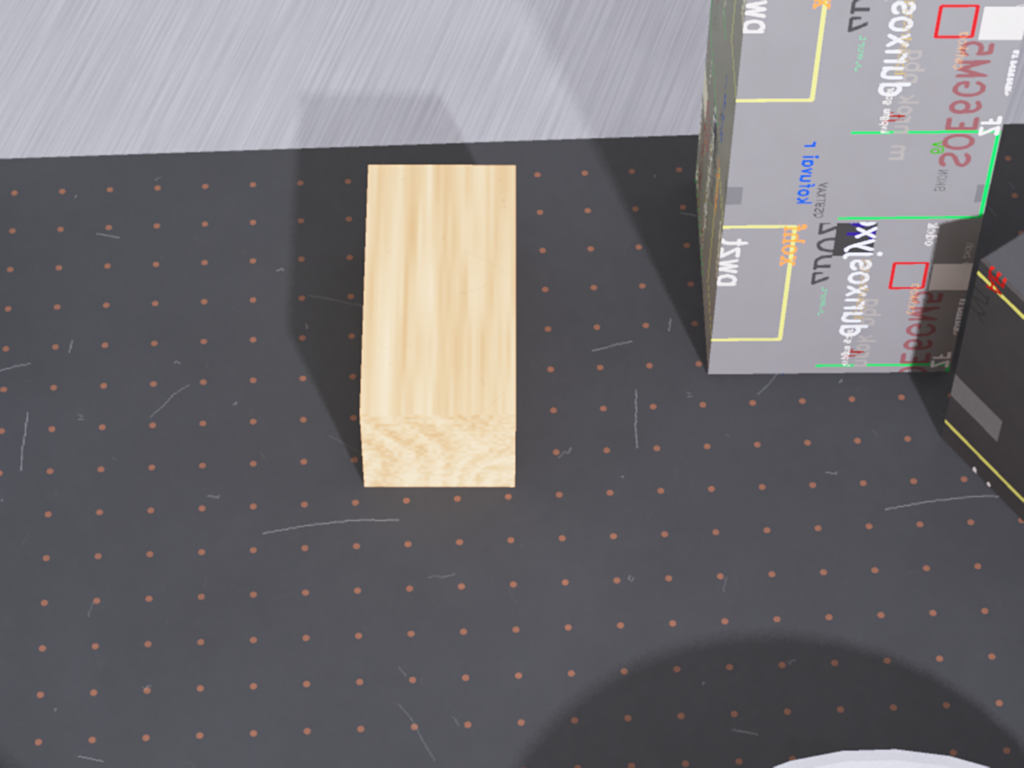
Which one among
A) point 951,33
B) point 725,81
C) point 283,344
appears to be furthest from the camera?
point 283,344

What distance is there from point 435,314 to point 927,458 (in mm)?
147

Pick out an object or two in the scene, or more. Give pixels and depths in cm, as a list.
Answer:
- block (439, 326): 85.6 cm

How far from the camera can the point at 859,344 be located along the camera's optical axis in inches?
34.65

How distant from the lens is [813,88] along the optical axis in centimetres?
78.5

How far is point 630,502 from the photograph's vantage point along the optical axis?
2.845ft

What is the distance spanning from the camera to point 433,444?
85.2 centimetres

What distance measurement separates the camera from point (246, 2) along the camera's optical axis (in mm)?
973

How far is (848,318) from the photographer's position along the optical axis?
869 millimetres

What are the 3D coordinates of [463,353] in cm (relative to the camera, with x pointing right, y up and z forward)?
(-1.3, 0.8, 85.1)

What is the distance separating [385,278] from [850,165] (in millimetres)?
139

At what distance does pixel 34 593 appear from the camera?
2.786 feet

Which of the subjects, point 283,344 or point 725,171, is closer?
point 725,171

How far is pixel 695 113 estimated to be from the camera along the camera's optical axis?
37.32 inches

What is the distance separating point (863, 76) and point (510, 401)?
0.137m

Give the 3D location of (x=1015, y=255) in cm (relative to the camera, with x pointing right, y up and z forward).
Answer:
(13.3, 3.4, 80.9)

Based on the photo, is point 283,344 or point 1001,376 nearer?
point 1001,376

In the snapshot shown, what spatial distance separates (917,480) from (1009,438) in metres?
0.037
